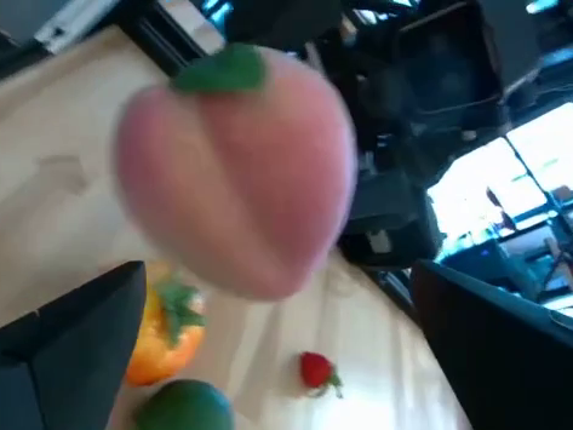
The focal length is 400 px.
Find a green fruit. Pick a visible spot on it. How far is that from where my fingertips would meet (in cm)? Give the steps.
Where the fingertips would meet: at (289, 282), depth ≈ 10.9 cm
Green fruit: at (187, 411), depth ≈ 23.1 cm
Forward = object depth - fingertip depth = 23.1 - 10.9 = 12.2 cm
Right of the fingertips ≈ -4.8 cm
Down from the fingertips ≈ 9.6 cm
Distance = √(forward² + right² + down²) = √(12.2² + (-4.8)² + 9.6²) = 16.2 cm
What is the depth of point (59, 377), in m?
0.067
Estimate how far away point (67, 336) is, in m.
0.069
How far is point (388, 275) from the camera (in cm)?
57.5
